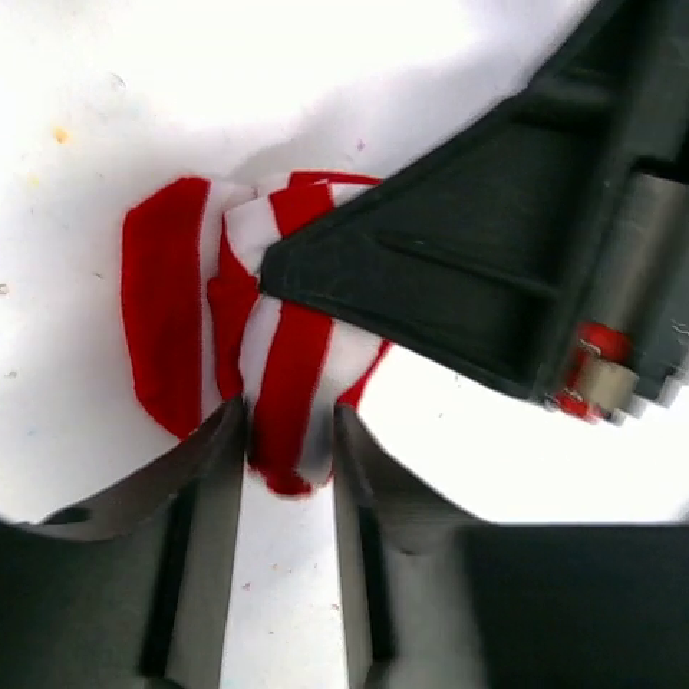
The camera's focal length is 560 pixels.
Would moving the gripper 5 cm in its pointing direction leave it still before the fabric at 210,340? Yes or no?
No
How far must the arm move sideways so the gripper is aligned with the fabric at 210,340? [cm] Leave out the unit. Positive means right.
-2.5
